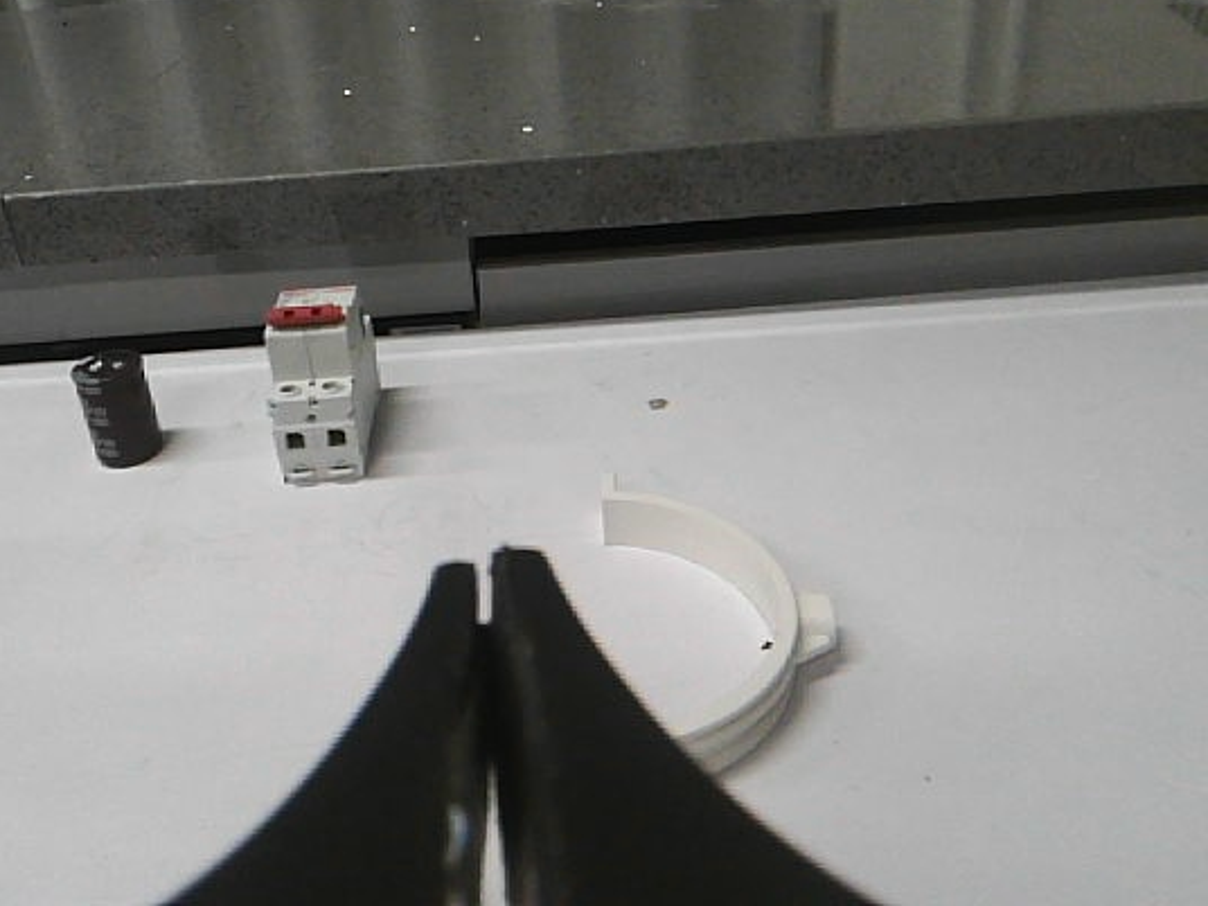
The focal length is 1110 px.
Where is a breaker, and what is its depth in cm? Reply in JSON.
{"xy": [318, 330], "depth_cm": 46.1}
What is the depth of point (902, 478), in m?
0.442
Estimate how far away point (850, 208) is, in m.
0.547
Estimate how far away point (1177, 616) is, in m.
0.362
